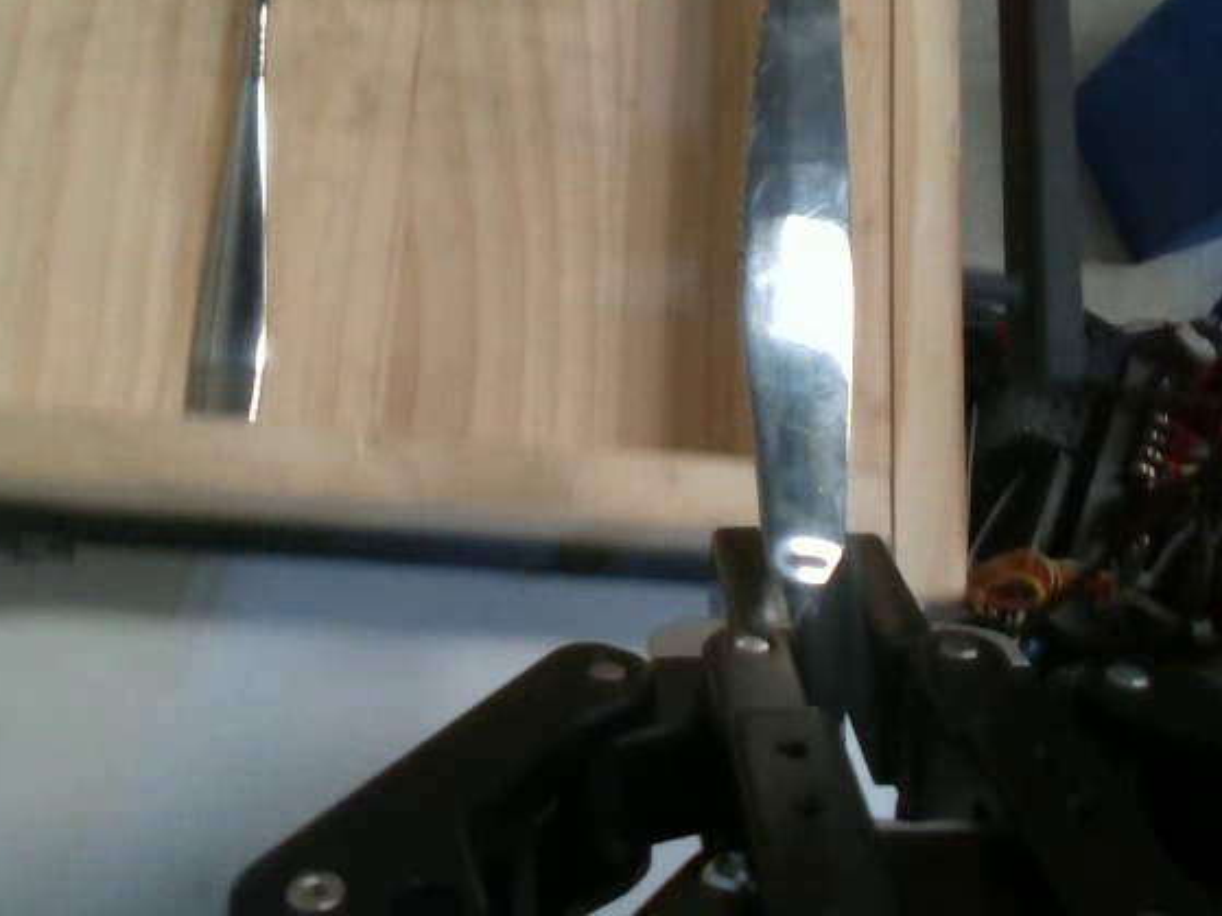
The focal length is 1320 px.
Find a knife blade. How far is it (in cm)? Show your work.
Location: (801, 294)
Edges: (744, 229), (849, 229)
Span in pixels = 849 - 744 = 105 px
Actual span ≈ 1.3 cm
Depth = focal length · actual span / span in pixels = 1320 · 1.3 / 105 = 16.3 cm
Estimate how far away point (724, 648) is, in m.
0.140
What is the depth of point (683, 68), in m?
0.425
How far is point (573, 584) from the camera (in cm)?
38.4
